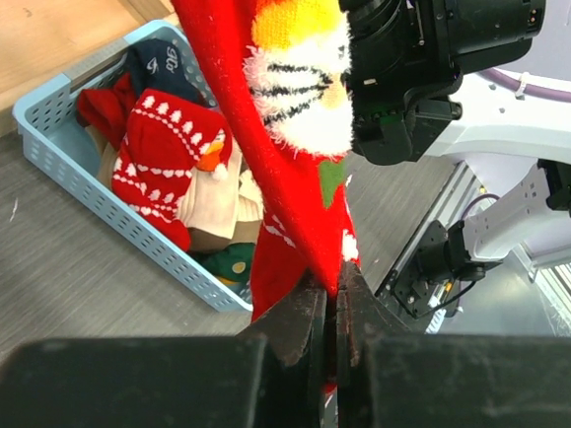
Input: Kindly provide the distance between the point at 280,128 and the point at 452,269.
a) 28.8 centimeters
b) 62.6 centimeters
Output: b)
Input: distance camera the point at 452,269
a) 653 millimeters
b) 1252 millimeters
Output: a)
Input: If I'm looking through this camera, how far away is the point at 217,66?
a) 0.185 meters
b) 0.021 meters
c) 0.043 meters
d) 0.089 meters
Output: d)
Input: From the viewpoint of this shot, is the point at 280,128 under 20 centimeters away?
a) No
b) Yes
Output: b)
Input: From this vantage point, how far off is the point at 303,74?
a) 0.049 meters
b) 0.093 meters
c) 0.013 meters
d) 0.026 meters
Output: b)
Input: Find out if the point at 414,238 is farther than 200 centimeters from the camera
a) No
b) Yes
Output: a)
